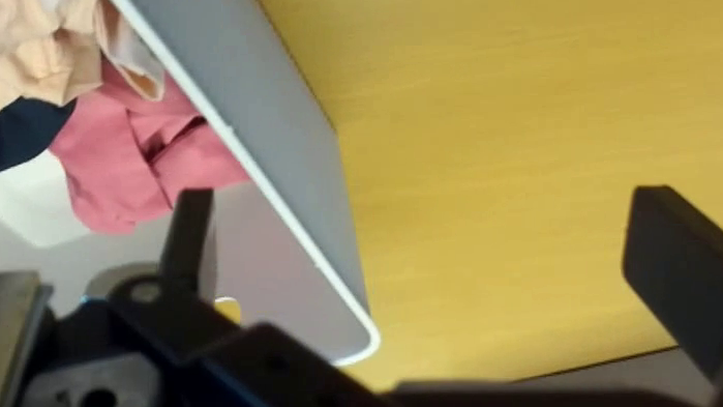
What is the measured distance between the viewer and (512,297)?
0.704 meters

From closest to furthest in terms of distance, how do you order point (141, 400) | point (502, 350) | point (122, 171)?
1. point (141, 400)
2. point (122, 171)
3. point (502, 350)

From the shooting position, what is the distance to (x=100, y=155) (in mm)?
410

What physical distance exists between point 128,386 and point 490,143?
18.16 inches

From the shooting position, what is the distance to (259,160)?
31.8 centimetres

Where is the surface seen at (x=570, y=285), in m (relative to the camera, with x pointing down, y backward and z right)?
(0.070, -0.694, 0.181)

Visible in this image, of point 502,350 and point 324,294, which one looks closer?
point 324,294

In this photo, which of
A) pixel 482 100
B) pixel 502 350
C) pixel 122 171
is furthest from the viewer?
pixel 502 350

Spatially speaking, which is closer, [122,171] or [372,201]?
[122,171]

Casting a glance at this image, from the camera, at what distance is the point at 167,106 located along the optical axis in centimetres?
40.0

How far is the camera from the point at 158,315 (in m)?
0.108

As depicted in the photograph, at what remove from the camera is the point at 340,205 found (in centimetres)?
44.9

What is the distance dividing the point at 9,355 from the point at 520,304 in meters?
0.651

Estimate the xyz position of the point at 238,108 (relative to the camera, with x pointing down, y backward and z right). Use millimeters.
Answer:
(-40, -317, -52)

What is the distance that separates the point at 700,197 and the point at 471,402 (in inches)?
22.32

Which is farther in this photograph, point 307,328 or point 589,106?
point 589,106

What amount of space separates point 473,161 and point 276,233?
0.157 metres

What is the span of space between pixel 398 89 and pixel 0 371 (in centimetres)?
42.6

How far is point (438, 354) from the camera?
0.776 m

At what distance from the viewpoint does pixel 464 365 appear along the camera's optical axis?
800mm

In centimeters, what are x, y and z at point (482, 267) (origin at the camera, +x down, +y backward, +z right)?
(5.3, -66.5, 10.1)

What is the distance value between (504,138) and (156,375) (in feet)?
1.509

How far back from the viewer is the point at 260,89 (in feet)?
1.197
